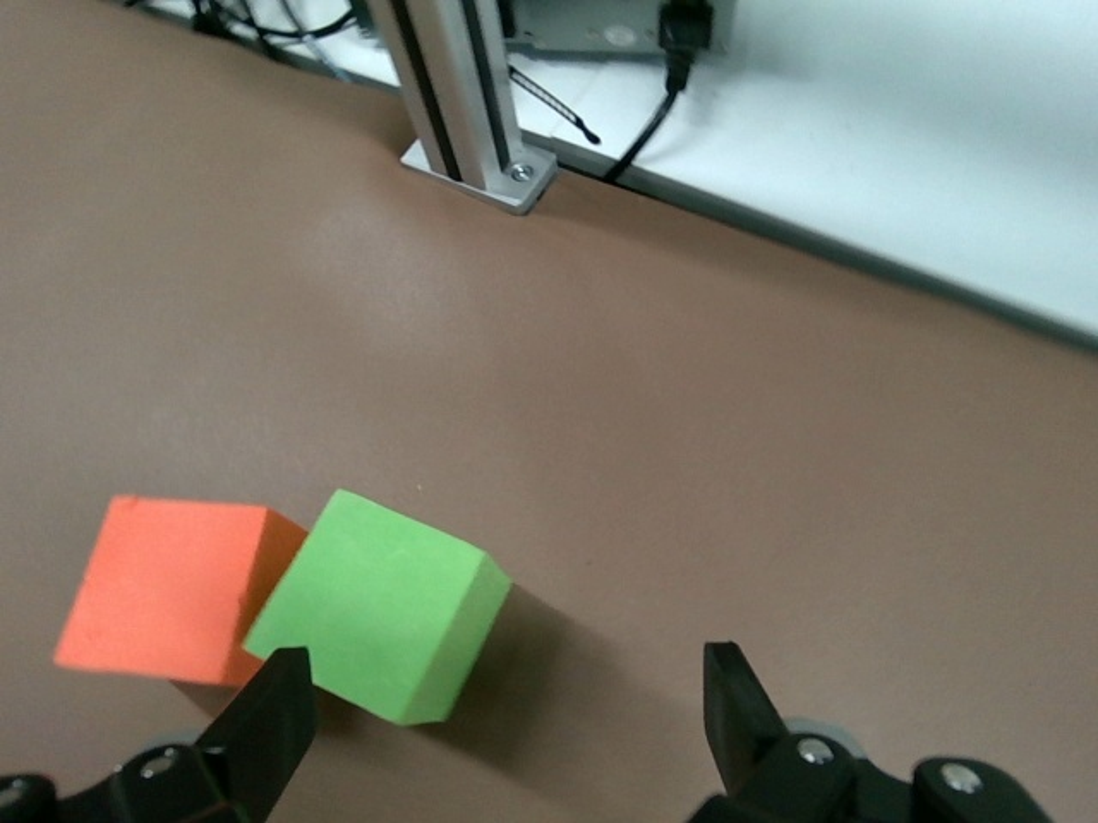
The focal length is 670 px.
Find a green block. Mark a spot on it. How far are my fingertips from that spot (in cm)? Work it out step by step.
Where the fingertips would meet: at (509, 655), depth ≈ 16.4 cm
Green block: at (390, 600), depth ≈ 21.5 cm
Ahead = object depth − fingertip depth = 21.5 − 16.4 = 5.1 cm
Right of the fingertips ≈ -4.2 cm
Down from the fingertips ≈ 0.1 cm
Distance = √(ahead² + right² + down²) = √(5.1² + (-4.2)² + 0.1²) = 6.6 cm
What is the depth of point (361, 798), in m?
0.244
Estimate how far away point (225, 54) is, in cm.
43.6
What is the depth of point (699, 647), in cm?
25.3
